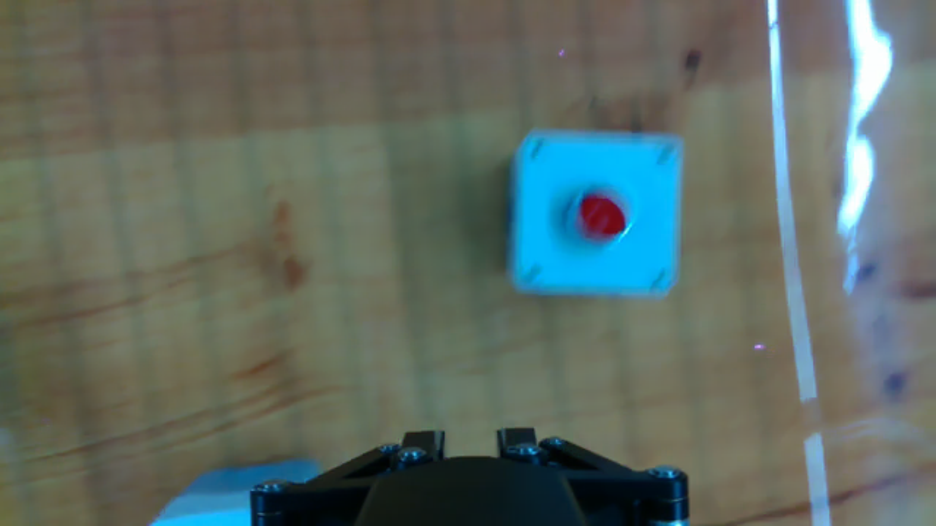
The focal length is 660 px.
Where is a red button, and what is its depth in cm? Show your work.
Position in the image: (603, 219)
Edge pixels: (578, 216), (625, 216)
Apparent size = 625 − 578 = 47 px
Physical size ≈ 2.1 cm
Distance = focal length × physical size / apparent size = 660 × 2.1 / 47 = 29.5 cm
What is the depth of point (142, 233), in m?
0.38
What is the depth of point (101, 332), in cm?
38.7
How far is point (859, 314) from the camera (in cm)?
40.3
